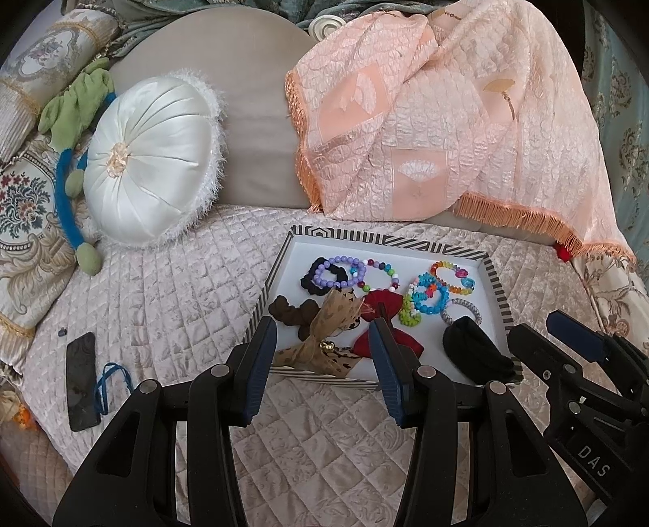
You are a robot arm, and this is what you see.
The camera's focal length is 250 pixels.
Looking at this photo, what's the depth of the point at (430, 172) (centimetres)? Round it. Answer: around 38 centimetres
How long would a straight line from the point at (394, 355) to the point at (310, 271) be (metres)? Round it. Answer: around 0.27 metres
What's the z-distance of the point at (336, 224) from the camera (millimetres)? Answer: around 465 millimetres
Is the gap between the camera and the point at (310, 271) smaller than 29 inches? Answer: yes
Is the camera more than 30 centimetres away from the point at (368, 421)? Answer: no
